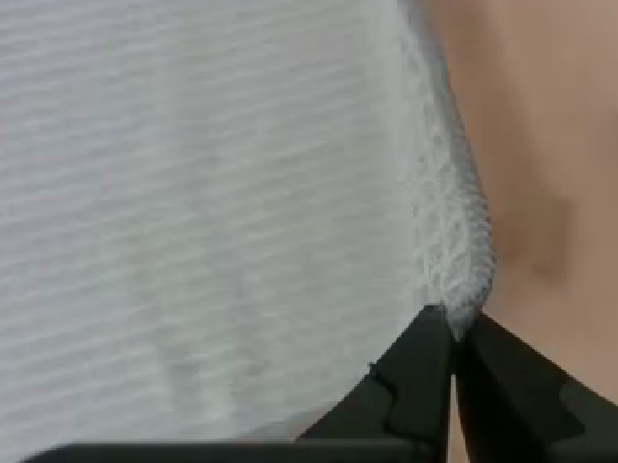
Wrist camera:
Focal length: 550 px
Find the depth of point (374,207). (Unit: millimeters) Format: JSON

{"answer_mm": 190}

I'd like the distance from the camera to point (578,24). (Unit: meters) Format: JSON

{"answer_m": 0.207}

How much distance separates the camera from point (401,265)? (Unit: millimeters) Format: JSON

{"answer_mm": 185}

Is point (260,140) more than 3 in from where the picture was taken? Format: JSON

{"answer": true}

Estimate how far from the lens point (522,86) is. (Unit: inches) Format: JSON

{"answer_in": 8.0}

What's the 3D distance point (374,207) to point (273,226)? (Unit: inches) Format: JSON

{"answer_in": 1.4}

